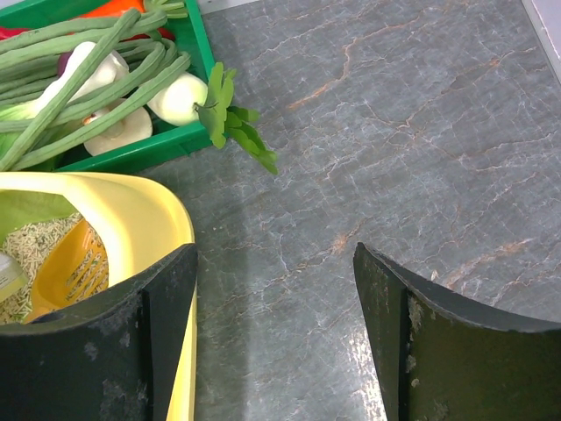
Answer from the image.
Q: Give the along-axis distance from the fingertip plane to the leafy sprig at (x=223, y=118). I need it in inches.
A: Approx. 6.1 inches.
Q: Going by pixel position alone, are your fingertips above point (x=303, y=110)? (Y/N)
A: N.
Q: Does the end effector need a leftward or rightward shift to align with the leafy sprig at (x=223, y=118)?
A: That's left.
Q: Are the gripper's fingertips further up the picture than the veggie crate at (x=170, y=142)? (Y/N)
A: N.
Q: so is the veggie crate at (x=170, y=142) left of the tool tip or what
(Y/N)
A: Y.
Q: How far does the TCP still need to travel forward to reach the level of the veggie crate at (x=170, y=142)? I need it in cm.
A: Approximately 19.1 centimetres.
